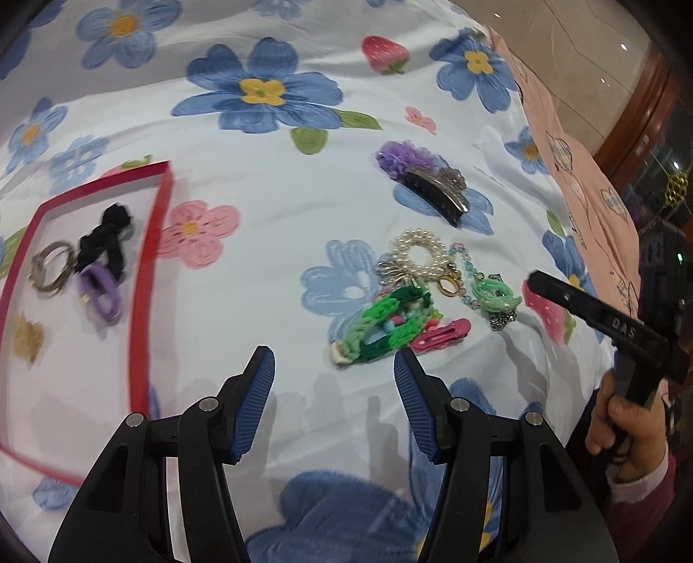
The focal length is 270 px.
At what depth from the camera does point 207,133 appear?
0.892 feet

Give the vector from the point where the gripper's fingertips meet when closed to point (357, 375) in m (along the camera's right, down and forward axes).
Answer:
(0.017, 0.028, 0.045)

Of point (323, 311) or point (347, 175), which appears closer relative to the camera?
point (323, 311)

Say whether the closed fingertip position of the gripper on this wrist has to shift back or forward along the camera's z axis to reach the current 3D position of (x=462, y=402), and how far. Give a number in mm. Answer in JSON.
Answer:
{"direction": "back", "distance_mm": 56}

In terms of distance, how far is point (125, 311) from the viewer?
15.9cm

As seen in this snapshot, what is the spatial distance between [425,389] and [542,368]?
0.716 ft

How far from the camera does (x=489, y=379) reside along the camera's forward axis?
0.184 m

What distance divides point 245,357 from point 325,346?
0.056 m

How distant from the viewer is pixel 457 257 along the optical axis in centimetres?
26.2

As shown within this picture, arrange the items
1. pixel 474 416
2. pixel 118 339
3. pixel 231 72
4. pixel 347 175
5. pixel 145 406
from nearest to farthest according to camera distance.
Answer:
pixel 474 416
pixel 145 406
pixel 118 339
pixel 347 175
pixel 231 72

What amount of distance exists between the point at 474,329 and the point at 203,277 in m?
0.237

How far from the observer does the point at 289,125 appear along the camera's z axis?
0.325 meters

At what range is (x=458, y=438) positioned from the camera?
0.061 m

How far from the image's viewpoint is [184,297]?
0.178 meters

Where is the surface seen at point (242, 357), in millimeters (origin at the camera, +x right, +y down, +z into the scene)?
(-61, 49, 166)

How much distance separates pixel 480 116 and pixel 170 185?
63.0cm

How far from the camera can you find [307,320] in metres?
0.191

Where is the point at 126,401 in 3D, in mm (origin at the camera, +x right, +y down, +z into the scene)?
(-140, 79, 127)

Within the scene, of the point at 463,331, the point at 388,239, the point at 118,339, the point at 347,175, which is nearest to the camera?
the point at 118,339

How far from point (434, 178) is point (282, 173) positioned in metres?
0.180

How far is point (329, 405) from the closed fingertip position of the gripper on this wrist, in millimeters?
51

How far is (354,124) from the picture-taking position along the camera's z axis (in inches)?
14.45

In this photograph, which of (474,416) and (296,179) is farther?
(296,179)

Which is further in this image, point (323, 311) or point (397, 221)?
point (397, 221)

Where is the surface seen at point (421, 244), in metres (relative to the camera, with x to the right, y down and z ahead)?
(0.086, -0.040, 0.253)

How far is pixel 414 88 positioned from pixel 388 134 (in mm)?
214

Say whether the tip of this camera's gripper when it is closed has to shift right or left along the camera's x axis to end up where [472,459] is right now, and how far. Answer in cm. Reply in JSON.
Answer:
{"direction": "right", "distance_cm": 3.6}
